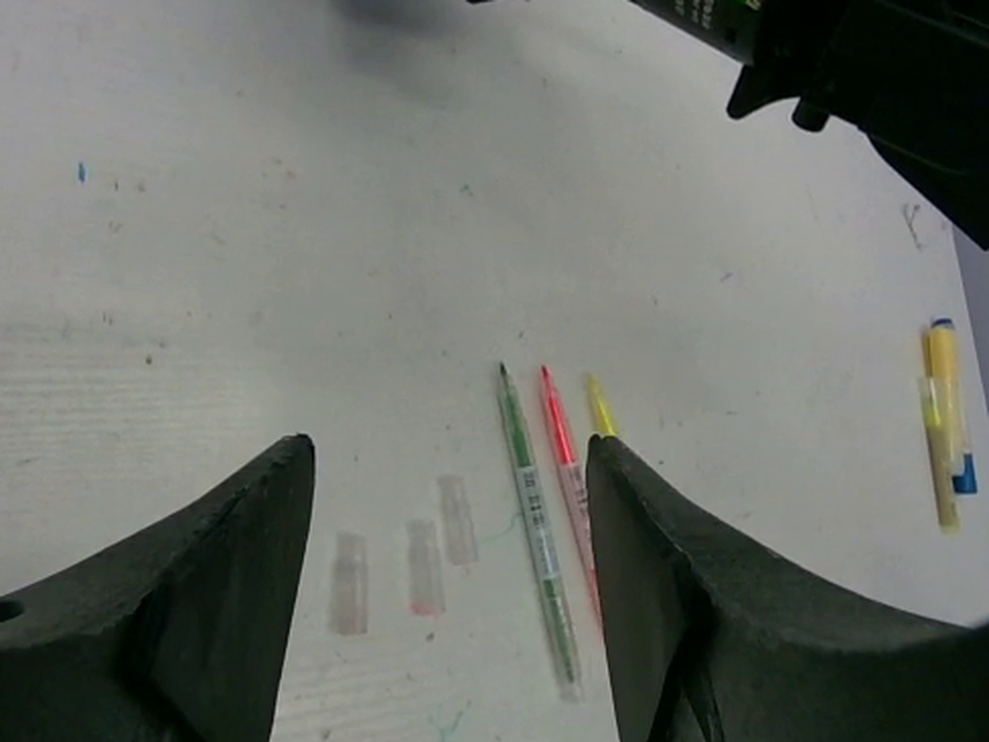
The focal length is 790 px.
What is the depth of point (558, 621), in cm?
33.2
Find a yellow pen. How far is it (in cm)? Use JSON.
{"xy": [602, 418], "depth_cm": 37.7}
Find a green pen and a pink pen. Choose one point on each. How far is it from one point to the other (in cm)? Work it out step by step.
Green pen: at (513, 418), depth ≈ 34.0 cm
Pink pen: at (558, 424), depth ≈ 35.4 cm
Difference in the image plane ≈ 2.1 cm
Depth difference = 35.4 − 34.0 = 1.4 cm
Total distance = √(difference in the image plane² + depth difference²) = √(2.1² + 1.4²) = 2.5 cm
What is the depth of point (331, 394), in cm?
29.2
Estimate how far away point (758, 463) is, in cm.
45.8
